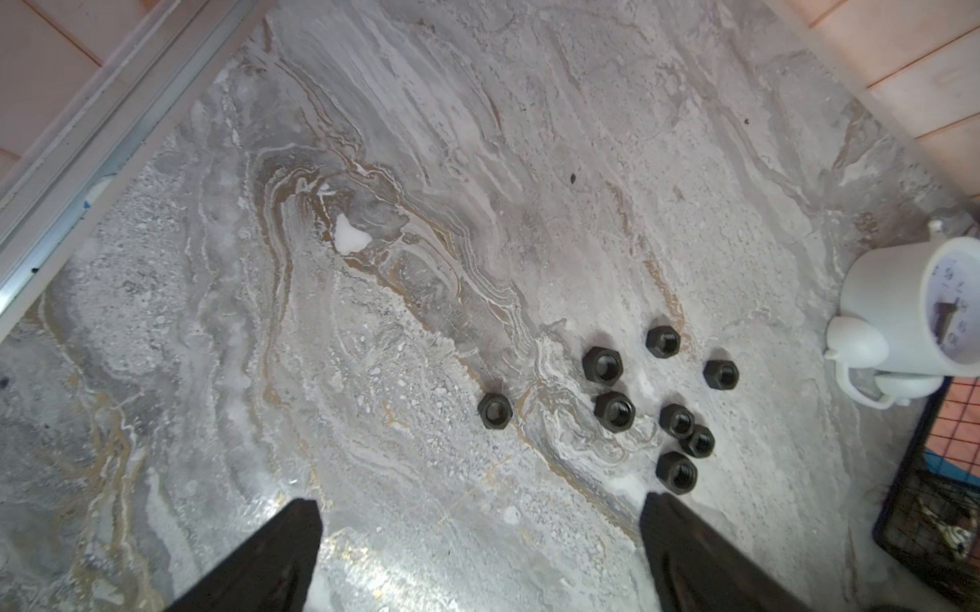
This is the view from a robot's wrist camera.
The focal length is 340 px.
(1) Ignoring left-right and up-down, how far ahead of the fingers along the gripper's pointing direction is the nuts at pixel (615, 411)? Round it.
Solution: 10 cm.
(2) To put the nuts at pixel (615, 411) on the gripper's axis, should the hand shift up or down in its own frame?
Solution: Down.
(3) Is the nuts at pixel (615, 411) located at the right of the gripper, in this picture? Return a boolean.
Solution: True
